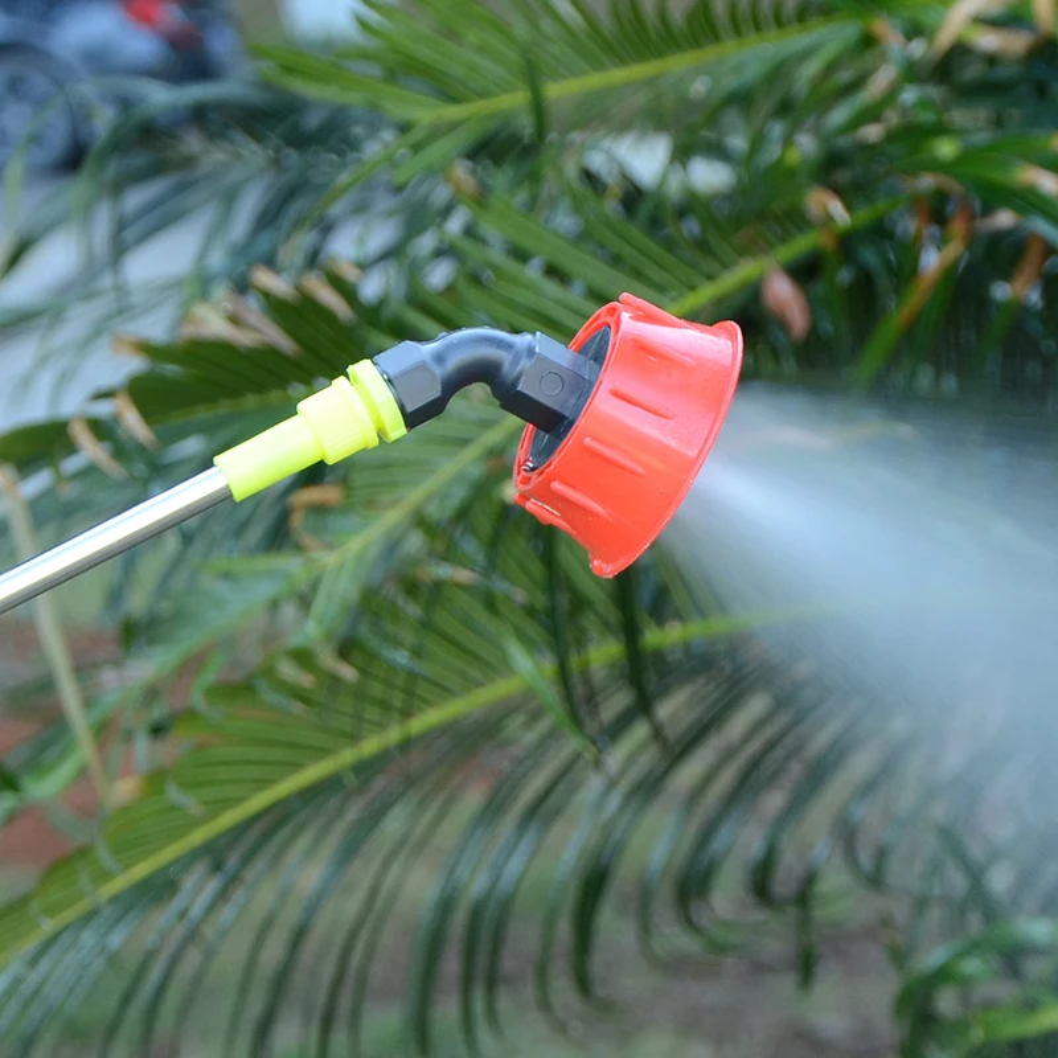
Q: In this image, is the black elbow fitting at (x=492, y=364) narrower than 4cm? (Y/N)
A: Y
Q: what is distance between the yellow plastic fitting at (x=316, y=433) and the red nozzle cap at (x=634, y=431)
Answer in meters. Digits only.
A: 0.067
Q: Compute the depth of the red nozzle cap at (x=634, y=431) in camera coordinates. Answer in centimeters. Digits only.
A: 37.0
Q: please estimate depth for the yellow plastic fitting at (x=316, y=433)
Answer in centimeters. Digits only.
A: 35.7
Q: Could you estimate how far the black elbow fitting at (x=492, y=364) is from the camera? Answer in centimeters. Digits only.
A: 37.0
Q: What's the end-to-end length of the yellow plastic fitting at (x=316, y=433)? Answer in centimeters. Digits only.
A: 3.8
